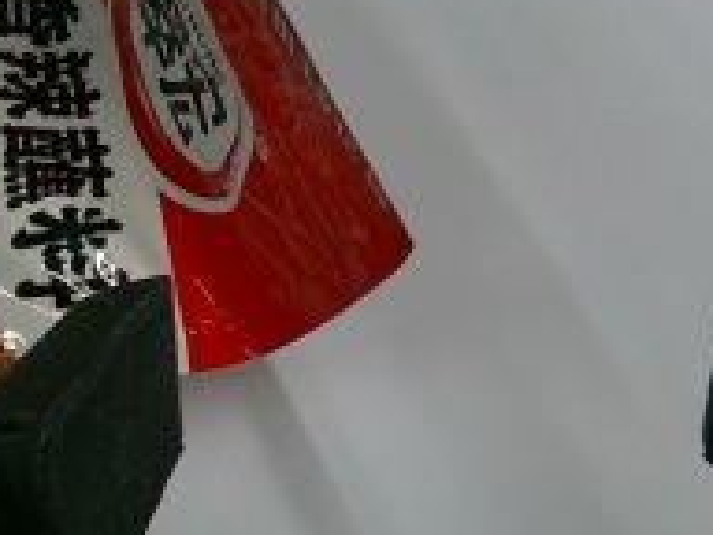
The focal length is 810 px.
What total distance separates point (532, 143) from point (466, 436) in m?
0.100

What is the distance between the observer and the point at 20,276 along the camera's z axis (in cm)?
20.1

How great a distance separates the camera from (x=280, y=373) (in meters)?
0.222

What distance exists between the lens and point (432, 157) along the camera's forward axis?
0.255m

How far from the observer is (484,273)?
0.242 meters

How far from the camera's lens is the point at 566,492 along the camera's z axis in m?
0.219

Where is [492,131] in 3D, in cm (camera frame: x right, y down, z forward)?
(4.4, -4.4, 26.3)

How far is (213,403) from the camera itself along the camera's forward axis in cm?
21.7

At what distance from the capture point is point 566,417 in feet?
0.747

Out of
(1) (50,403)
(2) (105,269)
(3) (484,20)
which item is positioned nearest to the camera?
(1) (50,403)

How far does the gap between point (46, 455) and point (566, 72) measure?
0.245 m

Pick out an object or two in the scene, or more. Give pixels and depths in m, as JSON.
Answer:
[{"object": "packet", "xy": [53, 146], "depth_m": 0.215}]

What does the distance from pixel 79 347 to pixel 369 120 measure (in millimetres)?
189

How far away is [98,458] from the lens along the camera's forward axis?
0.248ft

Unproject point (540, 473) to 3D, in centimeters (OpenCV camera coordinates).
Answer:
(5.1, 5.7, 22.1)

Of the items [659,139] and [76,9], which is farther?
[659,139]

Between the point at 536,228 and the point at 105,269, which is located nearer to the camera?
the point at 105,269

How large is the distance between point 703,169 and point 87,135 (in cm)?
19.5
